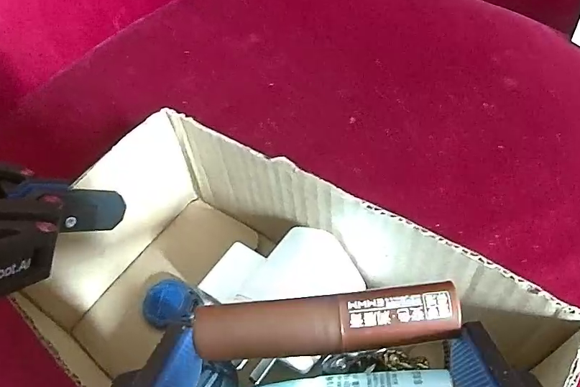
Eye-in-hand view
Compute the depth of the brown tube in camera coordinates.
About 102 mm.

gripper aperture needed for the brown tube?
About 14 mm.

